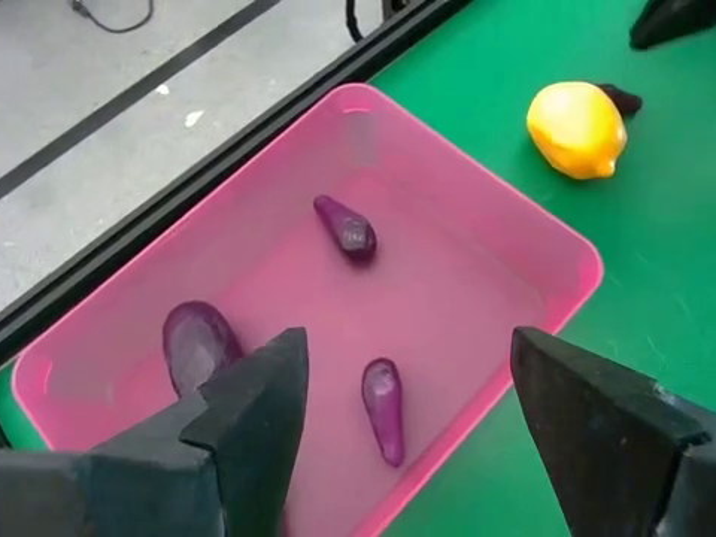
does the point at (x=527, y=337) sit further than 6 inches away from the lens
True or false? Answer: false
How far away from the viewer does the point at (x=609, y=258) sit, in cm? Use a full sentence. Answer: The camera sees the point at (x=609, y=258) at a depth of 30.5 centimetres.
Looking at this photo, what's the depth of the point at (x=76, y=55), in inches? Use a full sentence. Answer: The depth of the point at (x=76, y=55) is 66.5 inches.
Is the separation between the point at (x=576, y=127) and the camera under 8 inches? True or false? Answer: false
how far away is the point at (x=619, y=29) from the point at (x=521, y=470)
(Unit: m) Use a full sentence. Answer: Going straight from the point at (x=521, y=470) to the point at (x=619, y=29) covers 0.343 metres.
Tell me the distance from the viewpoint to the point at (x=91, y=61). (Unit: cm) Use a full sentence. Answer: The estimated depth of the point at (x=91, y=61) from the camera is 167.1 centimetres.
